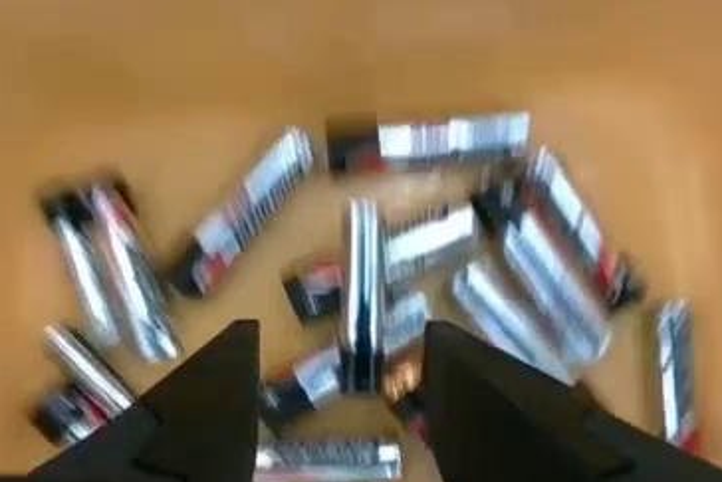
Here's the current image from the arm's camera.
**Is it a move to the right to line the TCP up with the silvery battery located at (494, 308)?
[A] No
[B] Yes**
[B] Yes

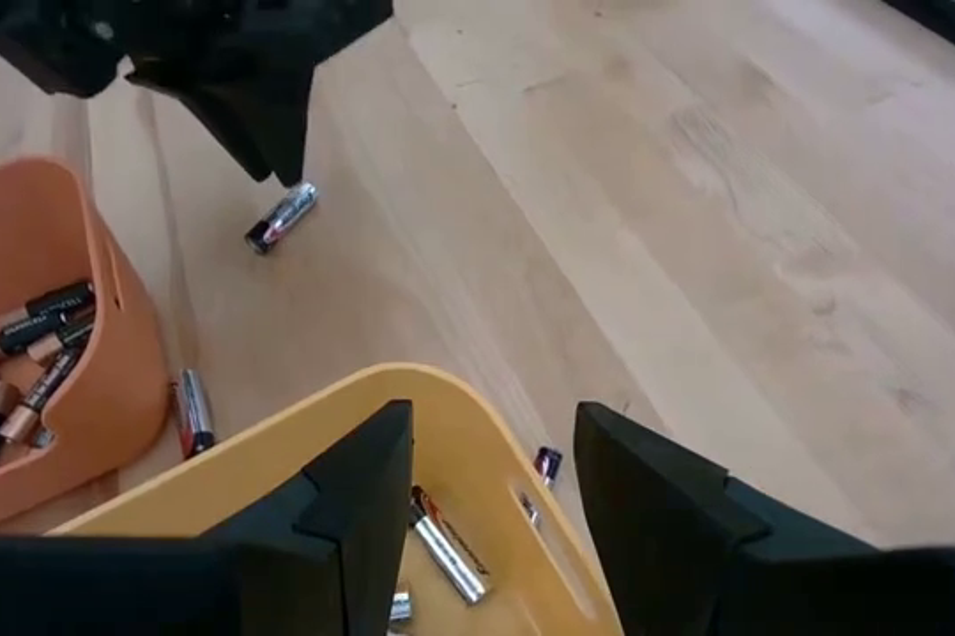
**Is it a move to the right to line the TCP up with the battery located at (269, 230)?
[A] Yes
[B] No**
[B] No

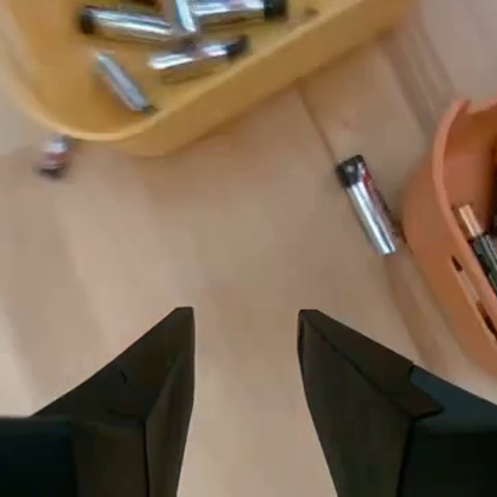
**Is it a move to the right to line the TCP up with the silver battery located at (354, 174)?
[A] No
[B] Yes**
[B] Yes

